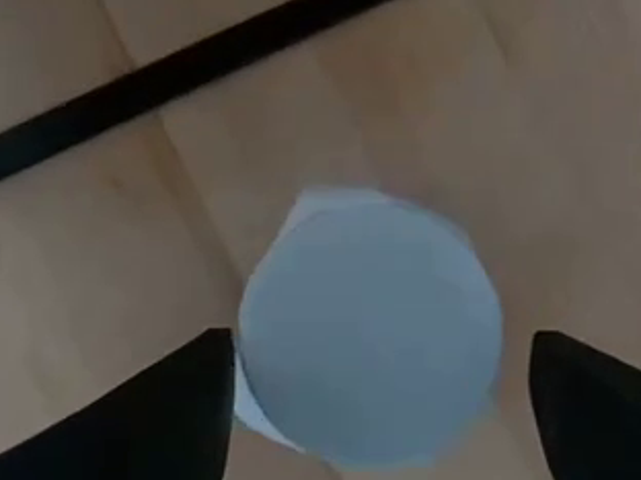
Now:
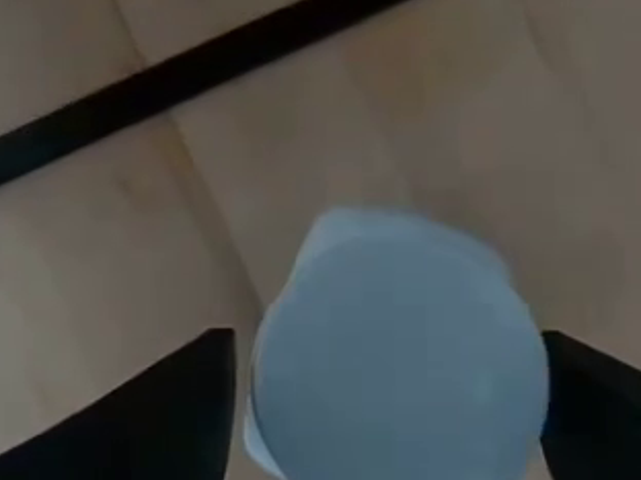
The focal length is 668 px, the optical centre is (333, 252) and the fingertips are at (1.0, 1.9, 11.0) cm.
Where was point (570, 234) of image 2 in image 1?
[535, 223]
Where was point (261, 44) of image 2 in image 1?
[242, 46]
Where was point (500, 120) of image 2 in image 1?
[466, 118]
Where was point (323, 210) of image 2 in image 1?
[299, 192]
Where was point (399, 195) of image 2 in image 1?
[374, 189]
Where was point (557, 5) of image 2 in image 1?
[517, 10]
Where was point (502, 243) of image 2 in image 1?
[472, 232]
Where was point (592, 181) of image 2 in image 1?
[554, 174]
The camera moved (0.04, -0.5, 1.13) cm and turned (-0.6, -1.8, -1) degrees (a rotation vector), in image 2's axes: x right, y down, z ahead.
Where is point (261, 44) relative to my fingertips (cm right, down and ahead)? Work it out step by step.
Same point in image 1: (242, 46)
Lens distortion: small
With the camera's turn undone = (242, 46) rotated by (0.6, 1.8, 1) degrees = (267, 38)
Disparity in x = 267 - 261 = 6 px, too small to triangulate
Estimated depth ≈ 17.1 cm
Right of the camera = (x - centre x) * depth / focal length = (261 - 333) * 17.1 / 668 = -1.8 cm
Down from the camera = (y - centre y) * depth / focal length = (44 - 252) * 17.1 / 668 = -5.3 cm
From the fingertips = (right, down, depth) - fingertips = (-1.8, -5.3, 17.1) - (1.0, 1.9, 11.0) = (-2.8, -7.2, 6.1) cm
Would closing now pinch that exact spot? no
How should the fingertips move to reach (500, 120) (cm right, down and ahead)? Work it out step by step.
Same point in image 1: (466, 118)
Lens distortion: small, but the point shifts too little to triangulate reliably
Estimated depth ≈ 17.4 cm
Right of the camera = (x - centre x) * depth / focal length = (500 - 333) * 17.4 / 668 = 4.3 cm
Down from the camera = (y - centre y) * depth / focal length = (120 - 252) * 17.4 / 668 = -3.4 cm
From the fingertips = (right, down, depth) - fingertips = (4.3, -3.4, 17.4) - (1.0, 1.9, 11.0) = (3.3, -5.3, 6.4) cm
Would closing now pinch that exact spot? no
